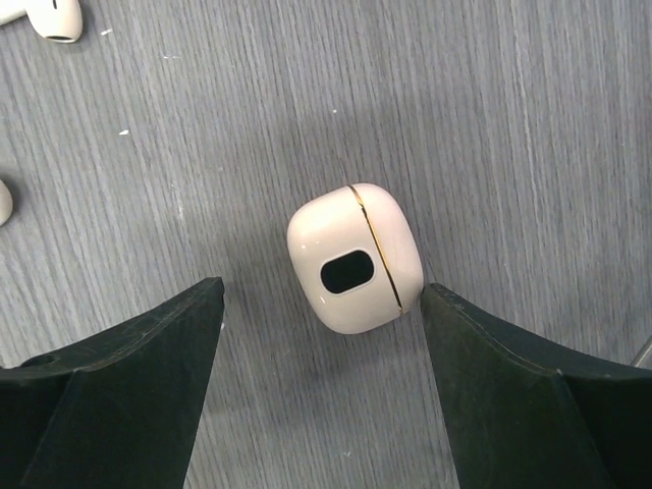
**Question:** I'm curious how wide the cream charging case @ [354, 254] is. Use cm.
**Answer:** 4.3 centimeters

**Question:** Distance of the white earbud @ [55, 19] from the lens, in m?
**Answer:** 0.127 meters

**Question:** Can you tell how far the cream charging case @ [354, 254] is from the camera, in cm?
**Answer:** 13.7 centimeters

